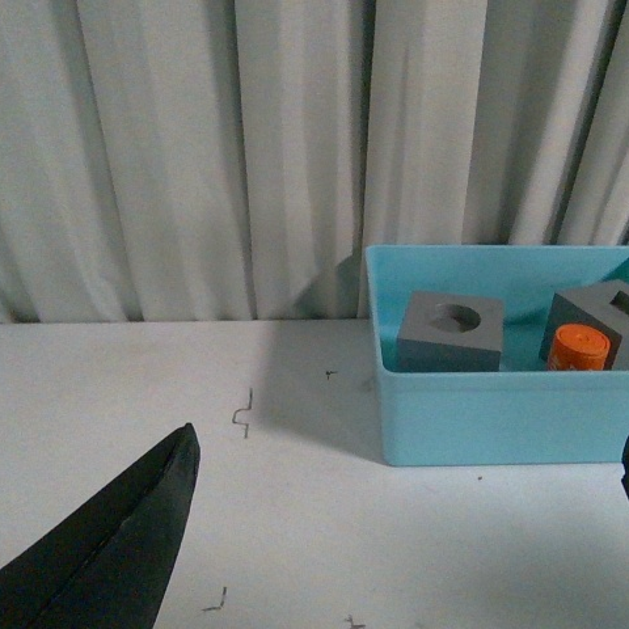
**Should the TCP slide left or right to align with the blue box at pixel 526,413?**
right

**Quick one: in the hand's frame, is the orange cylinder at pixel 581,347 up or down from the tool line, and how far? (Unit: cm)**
down: 17.4cm

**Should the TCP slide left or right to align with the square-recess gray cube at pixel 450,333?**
right

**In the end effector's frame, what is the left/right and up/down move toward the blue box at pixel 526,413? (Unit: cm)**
right: 12.5cm; down: 19.2cm

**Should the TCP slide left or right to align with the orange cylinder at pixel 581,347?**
right

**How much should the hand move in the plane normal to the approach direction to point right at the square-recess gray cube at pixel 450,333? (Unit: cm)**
right: 7.4cm; down: 16.0cm

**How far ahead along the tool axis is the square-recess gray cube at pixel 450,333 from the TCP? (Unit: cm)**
~30.1cm

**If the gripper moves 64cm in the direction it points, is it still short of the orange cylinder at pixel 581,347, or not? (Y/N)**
N

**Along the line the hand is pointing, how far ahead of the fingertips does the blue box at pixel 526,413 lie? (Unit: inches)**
~9.2in

